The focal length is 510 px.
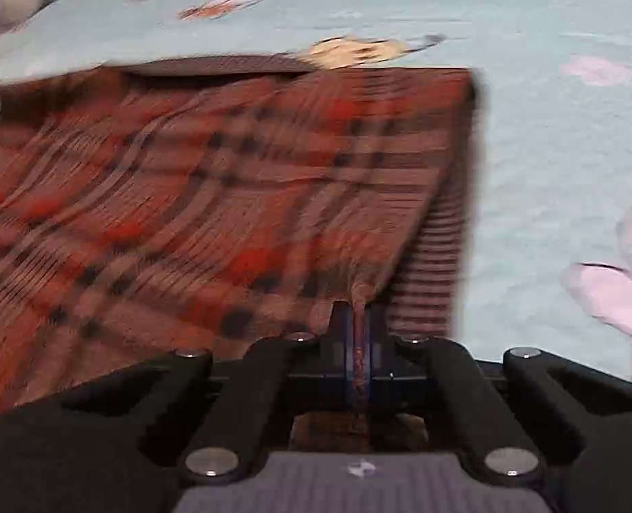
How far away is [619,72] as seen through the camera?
304mm

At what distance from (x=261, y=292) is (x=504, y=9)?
0.414 metres

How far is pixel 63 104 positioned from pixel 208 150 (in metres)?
0.186

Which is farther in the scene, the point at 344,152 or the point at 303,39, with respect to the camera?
the point at 303,39

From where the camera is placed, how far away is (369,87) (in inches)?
10.51

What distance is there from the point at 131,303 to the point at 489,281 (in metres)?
0.144

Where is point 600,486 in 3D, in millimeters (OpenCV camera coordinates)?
(34, 30, 51)

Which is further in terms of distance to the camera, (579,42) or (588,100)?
(579,42)

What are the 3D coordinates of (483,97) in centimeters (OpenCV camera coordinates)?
(10.7, -10.2, 30.4)

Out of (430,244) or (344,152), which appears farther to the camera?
(344,152)

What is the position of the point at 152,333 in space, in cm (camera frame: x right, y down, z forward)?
(-6.3, 3.0, 18.8)

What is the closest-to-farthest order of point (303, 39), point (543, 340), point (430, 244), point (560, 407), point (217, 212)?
point (560, 407)
point (543, 340)
point (430, 244)
point (217, 212)
point (303, 39)

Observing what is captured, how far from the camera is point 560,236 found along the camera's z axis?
0.197 m

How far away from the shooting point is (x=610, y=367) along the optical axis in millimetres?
146

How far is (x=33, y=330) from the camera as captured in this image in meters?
0.194

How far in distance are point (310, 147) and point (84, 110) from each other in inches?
8.66

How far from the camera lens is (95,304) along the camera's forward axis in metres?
0.202

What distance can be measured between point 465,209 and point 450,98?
6.5 centimetres

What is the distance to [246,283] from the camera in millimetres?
200

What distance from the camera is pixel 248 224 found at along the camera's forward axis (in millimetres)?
226

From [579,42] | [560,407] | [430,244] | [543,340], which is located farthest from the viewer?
[579,42]

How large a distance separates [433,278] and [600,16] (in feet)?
1.319

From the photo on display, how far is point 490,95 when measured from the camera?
302 mm
